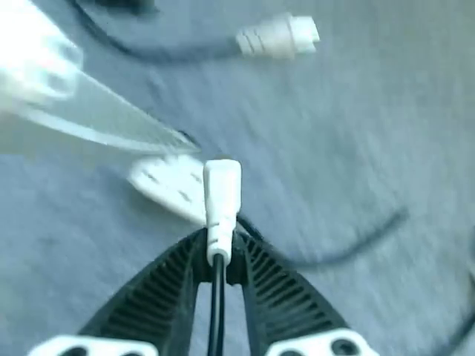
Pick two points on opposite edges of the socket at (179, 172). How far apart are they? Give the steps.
Actual span ~ 3.1 cm
Opposite edges: (162, 205), (189, 155)
Span in the image = sqrt((189 - 162)**2 + (205 - 155)**2) = 57 px
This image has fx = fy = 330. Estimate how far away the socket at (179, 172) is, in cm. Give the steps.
Distance = focal length * actual span / span in the image = 330 * 3.1 / 57 = 17.9 cm
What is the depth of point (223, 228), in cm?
11.7
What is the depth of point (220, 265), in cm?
11.4
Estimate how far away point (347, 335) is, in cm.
7.8
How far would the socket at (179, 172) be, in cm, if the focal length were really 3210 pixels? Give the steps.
Distance = focal length * actual span / span in the image = 3210 * 3.1 / 57 = 174.6 cm
